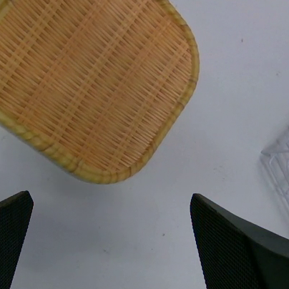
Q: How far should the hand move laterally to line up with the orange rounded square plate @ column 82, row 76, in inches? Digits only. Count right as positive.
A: -1.3
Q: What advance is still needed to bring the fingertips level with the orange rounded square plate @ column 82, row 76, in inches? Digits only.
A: 6.2
